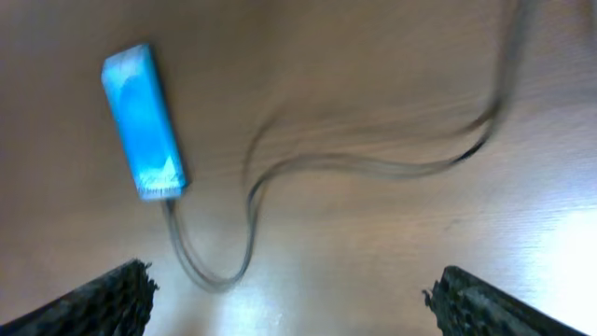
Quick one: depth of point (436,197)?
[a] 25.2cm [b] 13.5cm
[a]

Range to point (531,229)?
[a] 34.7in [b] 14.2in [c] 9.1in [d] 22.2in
[c]

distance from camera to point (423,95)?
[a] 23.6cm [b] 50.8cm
[a]

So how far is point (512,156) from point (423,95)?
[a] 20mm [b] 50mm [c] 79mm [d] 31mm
[c]

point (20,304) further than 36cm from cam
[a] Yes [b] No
[a]

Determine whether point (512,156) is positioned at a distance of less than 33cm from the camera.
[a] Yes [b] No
[a]

